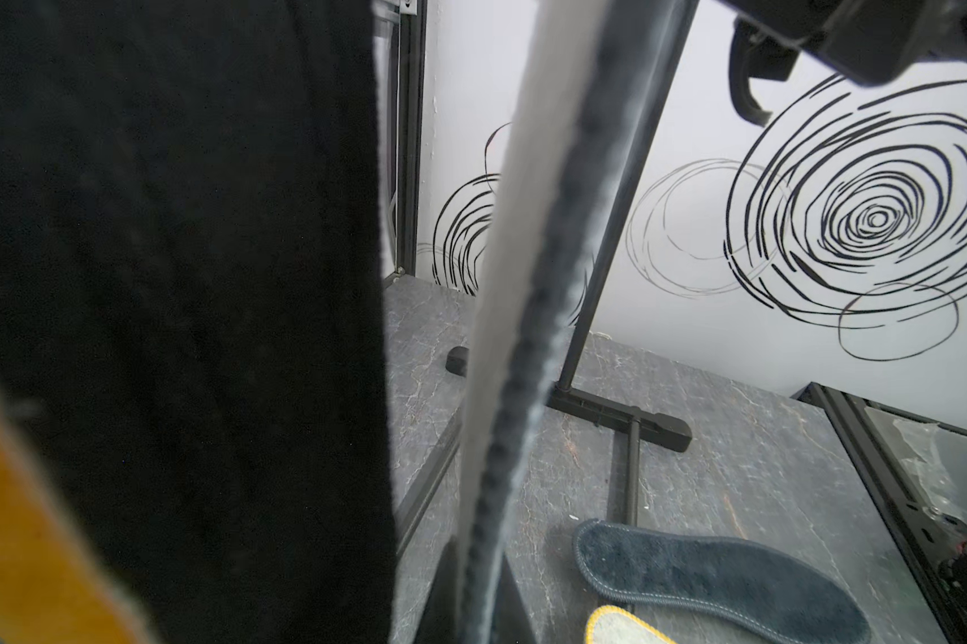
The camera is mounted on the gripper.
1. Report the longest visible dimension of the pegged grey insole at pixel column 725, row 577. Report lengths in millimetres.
260 mm.
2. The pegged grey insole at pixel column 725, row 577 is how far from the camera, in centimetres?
32.6 cm.
